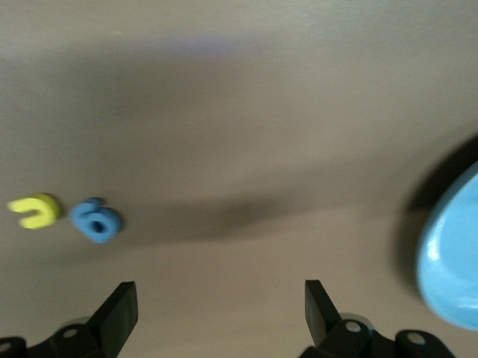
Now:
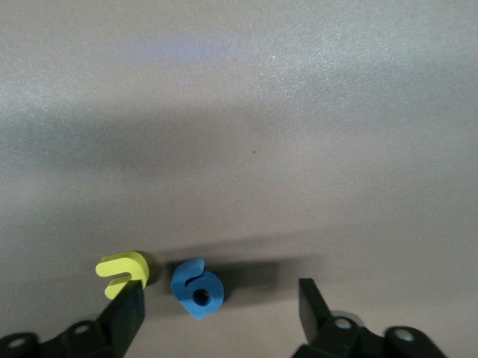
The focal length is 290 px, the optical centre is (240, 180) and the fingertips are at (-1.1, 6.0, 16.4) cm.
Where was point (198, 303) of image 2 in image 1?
[96, 231]
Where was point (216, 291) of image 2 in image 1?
[110, 222]
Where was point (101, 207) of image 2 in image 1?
[6, 159]
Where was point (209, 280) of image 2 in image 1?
[103, 214]
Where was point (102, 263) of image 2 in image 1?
[12, 202]
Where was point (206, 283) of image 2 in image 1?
[100, 217]
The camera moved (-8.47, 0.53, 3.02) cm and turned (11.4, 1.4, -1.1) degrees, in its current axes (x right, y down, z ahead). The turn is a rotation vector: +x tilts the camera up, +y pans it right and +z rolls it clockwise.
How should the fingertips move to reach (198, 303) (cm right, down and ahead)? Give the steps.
In image 1: (96, 231)
Lens distortion: small
Corrected for the turn = (96, 231) rotated by (-11.4, -1.4, 1.1) degrees = (77, 291)
Shift in x = 77 − 198 = -121 px
Pixels from centre = 77 − 240 = -163 px
Depth = (focal length × move right − pixels from centre × move ahead) ÷ shift = (290 × (-8.47) − (-163) × 3.02) ÷ (-121) = (-2456.3 − (-492.26)) ÷ (-121) = -1964.04 ÷ (-121) = 16.2 cm
Right of the camera = (x − centre x) × depth ÷ focal length = (198 − 240) × 16.2 ÷ 290 = -2.3 cm
Down from the camera = (y − centre y) × depth ÷ focal length = (303 − 180) × 16.2 ÷ 290 = 6.9 cm
Offset = (right, down, depth) − fingertips = (-2.3, 6.9, 16.2) − (-1.1, 6.0, 16.4) = (-1.2, 0.9, -0.2) cm
If I closed now, would that point be between the fingertips? maybe
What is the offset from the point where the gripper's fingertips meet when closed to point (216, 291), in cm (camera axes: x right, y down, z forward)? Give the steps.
In image 1: (110, 222)
Lens distortion: small
Corrected for the turn = (110, 222) rotated by (-11.4, -1.4, 1.1) degrees = (93, 282)
Shift in x = 93 − 216 = -123 px
Pixels from centre = 93 − 240 = -147 px
Depth = (focal length × move right − pixels from centre × move ahead) ÷ shift = (290 × (-8.47) − (-147) × 3.02) ÷ (-123) = (-2456.3 − (-443.94)) ÷ (-123) = -2012.36 ÷ (-123) = 16.4 cm
Right of the camera = (x − centre x) × depth ÷ focal length = (216 − 240) × 16.4 ÷ 290 = -1.4 cm
Down from the camera = (y − centre y) × depth ÷ focal length = (291 − 180) × 16.4 ÷ 290 = 6.3 cm
Offset = (right, down, depth) − fingertips = (-1.4, 6.3, 16.4) − (-1.1, 6.0, 16.4) = (-0.3, 0.3, 0.0) cm
If I closed now, would that point be between the fingertips? yes
